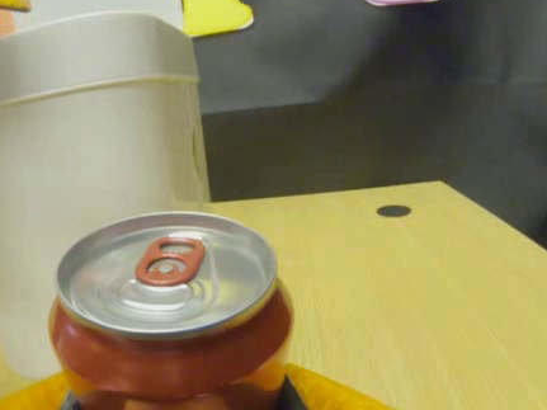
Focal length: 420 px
lens-to-spot at pixel (0, 28) distance (inches) ... 27
farther from lens, the bin near (56, 177) or the wooden table near (462, 316) ... wooden table
closer: the spot at pixel (90, 126) or the spot at pixel (268, 315) ... spot at pixel (268, 315)
the wooden table near (462, 316) / the red pop can near (173, 354) distance (inches) ... 13
the bin near (56, 177) / the spot at pixel (0, 28) distance (inches) ... 32
which nearer the spot at pixel (55, 155) vs the red pop can near (173, 354) ... red pop can near (173, 354)
the spot at pixel (127, 382)-the spot at pixel (527, 241) closer to camera ... spot at pixel (127, 382)
the spot at pixel (203, 245) z distance from camera (inches) ... 4
